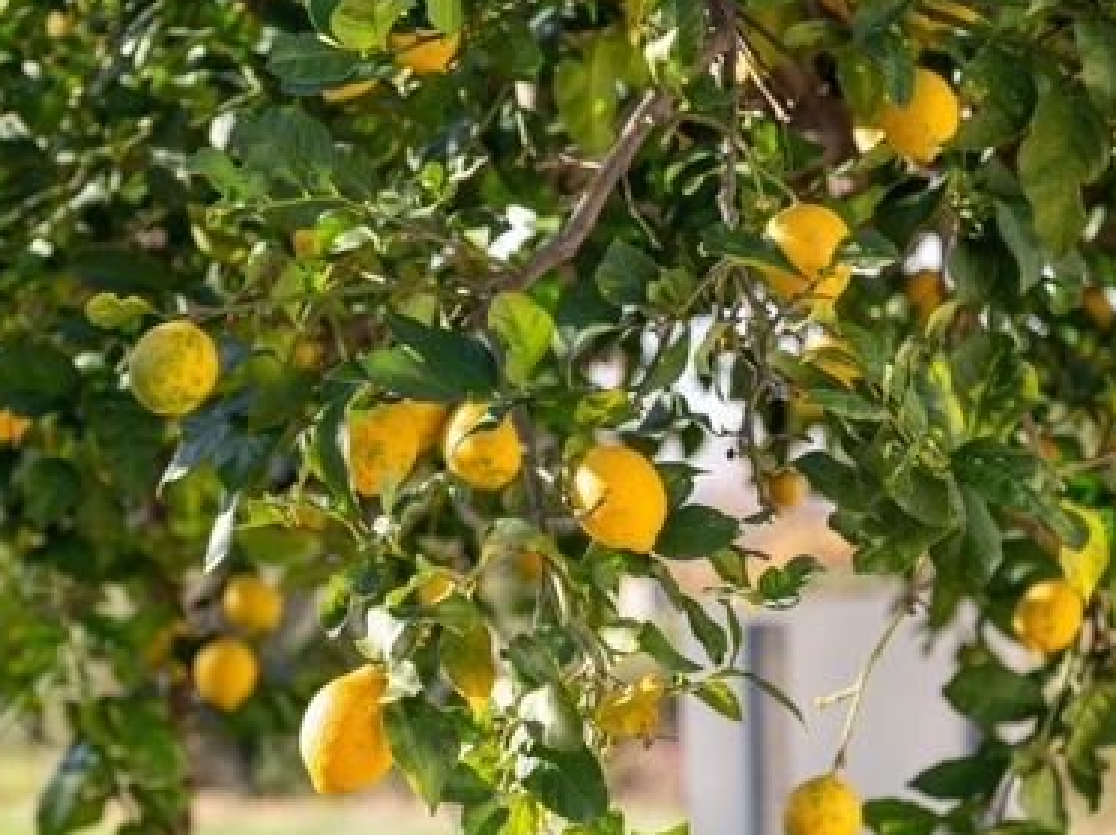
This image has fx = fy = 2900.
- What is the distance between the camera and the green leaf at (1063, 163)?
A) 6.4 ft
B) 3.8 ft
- A) 6.4 ft
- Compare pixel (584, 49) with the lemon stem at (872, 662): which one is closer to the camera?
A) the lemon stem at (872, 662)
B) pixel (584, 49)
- A) the lemon stem at (872, 662)
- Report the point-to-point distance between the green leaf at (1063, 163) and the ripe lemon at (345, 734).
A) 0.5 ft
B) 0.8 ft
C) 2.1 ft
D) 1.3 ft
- C) 2.1 ft
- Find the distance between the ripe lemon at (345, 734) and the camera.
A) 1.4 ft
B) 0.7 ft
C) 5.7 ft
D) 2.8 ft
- C) 5.7 ft
